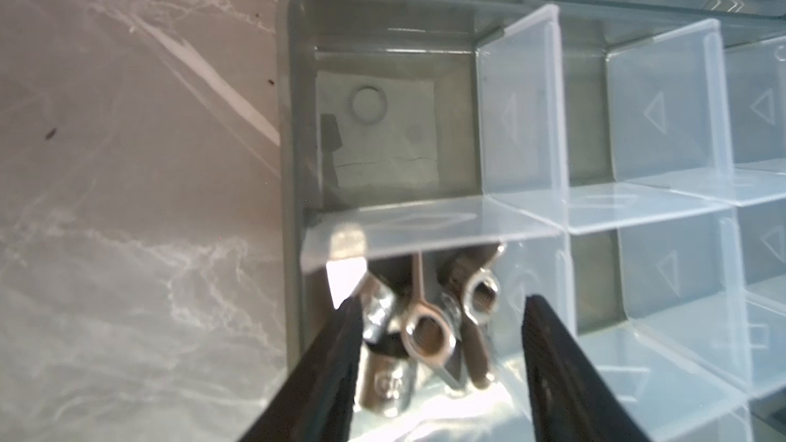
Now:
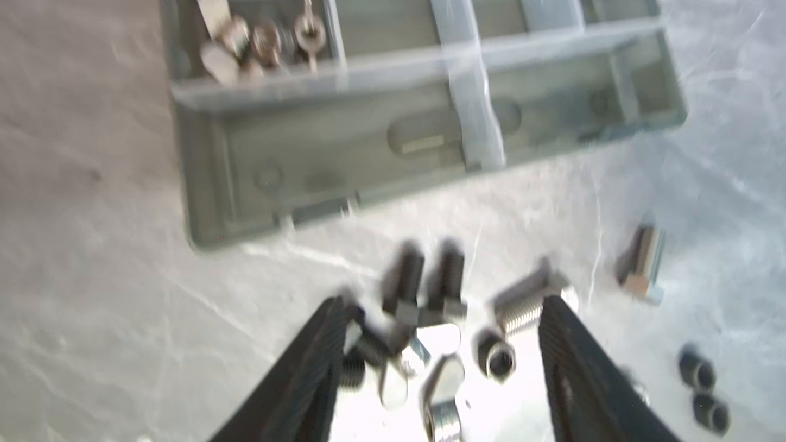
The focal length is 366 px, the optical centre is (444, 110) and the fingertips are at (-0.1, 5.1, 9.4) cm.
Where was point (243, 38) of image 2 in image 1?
[386, 313]
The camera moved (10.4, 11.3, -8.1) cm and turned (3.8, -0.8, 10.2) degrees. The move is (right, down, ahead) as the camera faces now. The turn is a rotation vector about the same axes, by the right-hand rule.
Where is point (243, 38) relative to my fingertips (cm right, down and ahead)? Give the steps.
Same point in image 1: (386, 313)
Lens distortion: small
With the camera's turn undone = (386, 313) rotated by (-3.8, 0.8, -10.2) degrees = (429, 353)
Parallax in y = 353 - 38 = 315 px
Pixels from centre = 353 - 110 = 243 px
Depth = (focal length * move down - pixels from centre * move ahead) / parallax = (366 * 11.3 - 243 * (-8.1)) / 315 = (4135.8 - (-1968.3)) / 315 = 6104.1 / 315 = 19.4 cm
Right of the camera ≈ -10.6 cm
Down from the camera ≈ -3.6 cm
From the fingertips = (right, down, depth) - fingertips = (-10.6, -3.6, 19.4) - (-0.1, 5.1, 9.4) = (-10.5, -8.7, 10.0) cm
Between the fingers? no
